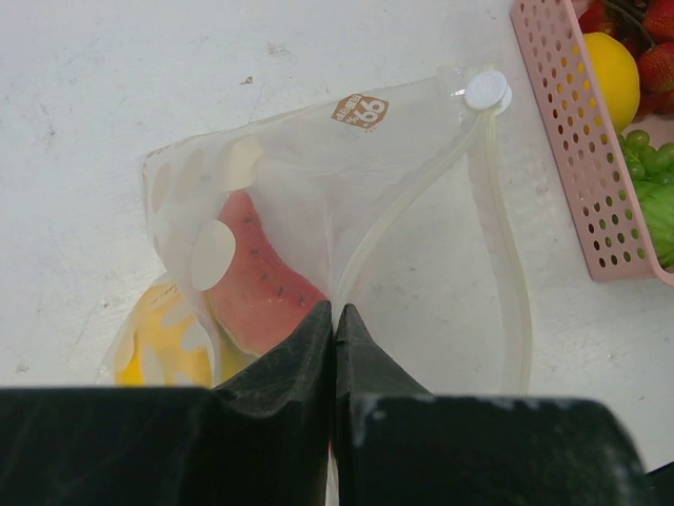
Along the camera's viewing axis, the spot at (408, 347) is 36 centimetres out.
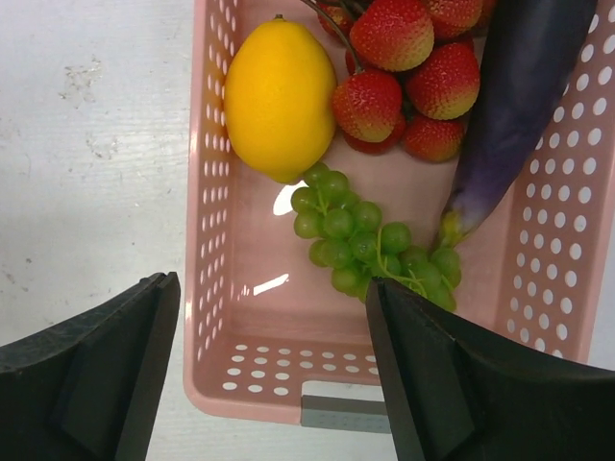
Along the camera's viewing axis, the spot at (198, 197) is 21 centimetres out.
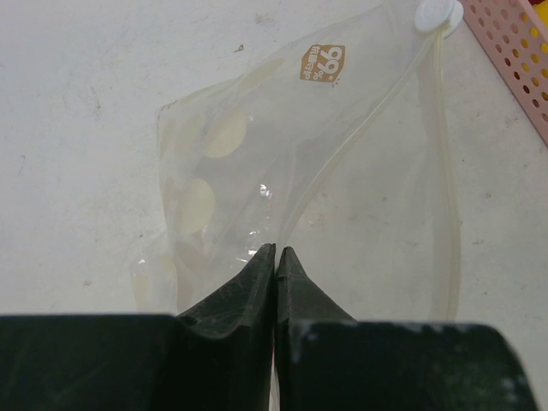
Along the camera's viewing axis, the spot at (256, 116) is 36 centimetres out.
